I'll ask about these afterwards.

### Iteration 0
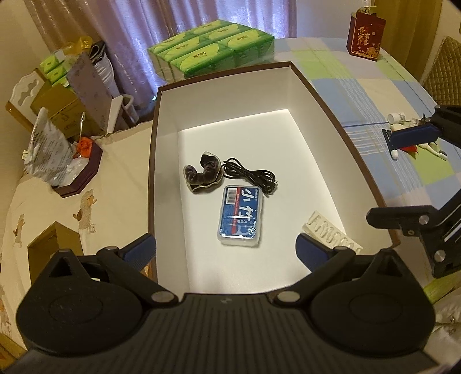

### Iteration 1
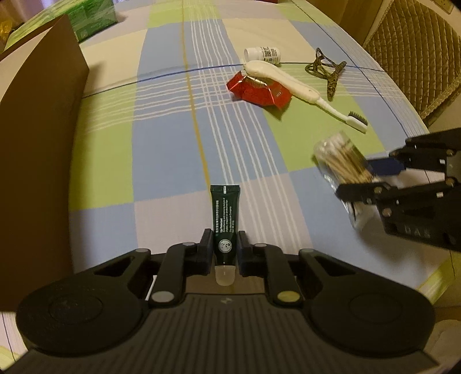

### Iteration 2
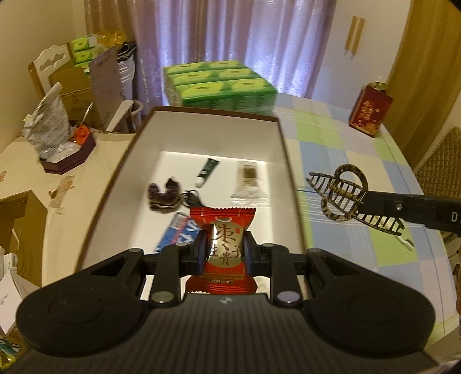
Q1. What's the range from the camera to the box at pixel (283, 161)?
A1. 13.1 in.

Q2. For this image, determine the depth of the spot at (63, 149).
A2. 29.8 in.

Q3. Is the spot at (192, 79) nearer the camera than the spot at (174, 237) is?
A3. No.

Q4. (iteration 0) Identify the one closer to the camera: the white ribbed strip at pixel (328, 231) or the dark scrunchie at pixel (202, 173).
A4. The white ribbed strip.

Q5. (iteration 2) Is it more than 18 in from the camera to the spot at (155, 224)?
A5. No.

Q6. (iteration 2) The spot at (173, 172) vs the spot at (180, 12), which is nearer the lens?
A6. The spot at (173, 172).

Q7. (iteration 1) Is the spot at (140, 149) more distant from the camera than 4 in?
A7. Yes.

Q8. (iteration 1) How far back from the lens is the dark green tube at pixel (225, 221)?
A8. 6.3 in.

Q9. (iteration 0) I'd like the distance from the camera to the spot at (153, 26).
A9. 43.9 in.

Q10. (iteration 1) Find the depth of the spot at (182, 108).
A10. 9.0 in.

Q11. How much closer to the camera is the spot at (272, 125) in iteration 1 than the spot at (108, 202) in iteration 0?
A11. 19.8 in.

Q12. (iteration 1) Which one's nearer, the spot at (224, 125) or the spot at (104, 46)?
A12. The spot at (224, 125).

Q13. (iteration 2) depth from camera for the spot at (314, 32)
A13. 45.7 in.

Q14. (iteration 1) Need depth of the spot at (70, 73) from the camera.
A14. 7.8 in.

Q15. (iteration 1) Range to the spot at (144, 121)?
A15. 8.7 in.

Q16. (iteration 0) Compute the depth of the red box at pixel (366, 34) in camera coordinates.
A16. 17.7 in.

